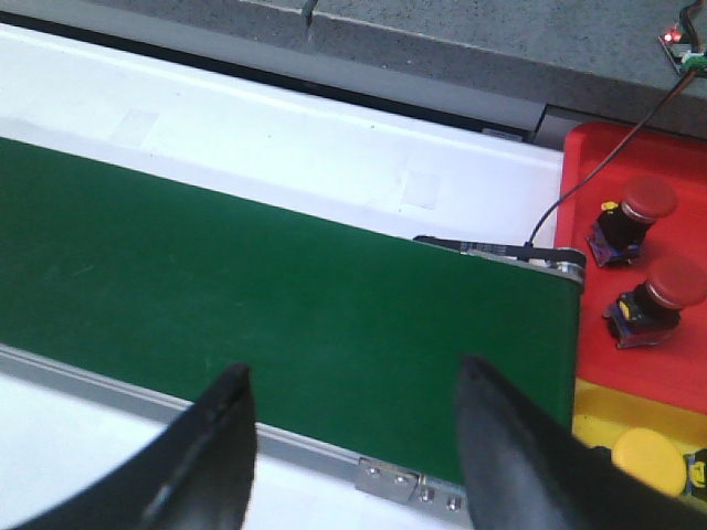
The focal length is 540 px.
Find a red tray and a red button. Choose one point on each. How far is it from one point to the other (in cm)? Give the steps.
Red tray: at (666, 372), depth ~ 40.0 cm
Red button: at (649, 195), depth ~ 39.5 cm
Offset across the image ~ 12.9 cm
Depth offset = 40.0 - 39.5 = 0.5 cm
Total distance = sqrt(offset across the image**2 + depth offset**2) = sqrt(12.9**2 + 0.5**2) = 12.9 cm
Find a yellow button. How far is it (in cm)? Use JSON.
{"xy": [644, 453], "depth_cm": 29.5}
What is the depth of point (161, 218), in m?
0.378
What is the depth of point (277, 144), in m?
0.516
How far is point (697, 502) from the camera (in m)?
0.330
